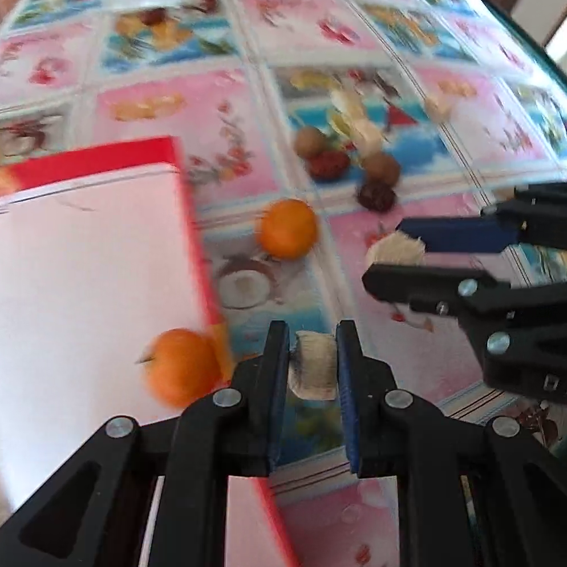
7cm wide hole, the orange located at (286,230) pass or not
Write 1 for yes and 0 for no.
1
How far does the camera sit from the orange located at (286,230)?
Estimated at 17.6cm.
